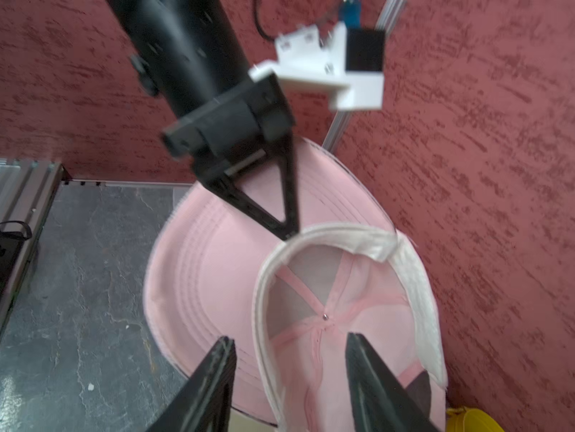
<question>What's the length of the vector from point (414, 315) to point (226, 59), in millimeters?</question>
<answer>250</answer>
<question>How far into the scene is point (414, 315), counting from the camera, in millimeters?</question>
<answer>231</answer>
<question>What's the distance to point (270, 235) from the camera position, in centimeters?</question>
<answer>18.9</answer>
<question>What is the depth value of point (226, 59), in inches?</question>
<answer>5.3</answer>
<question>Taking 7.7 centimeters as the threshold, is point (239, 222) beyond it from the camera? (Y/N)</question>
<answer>Y</answer>
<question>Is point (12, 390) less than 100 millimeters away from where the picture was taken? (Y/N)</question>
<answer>N</answer>
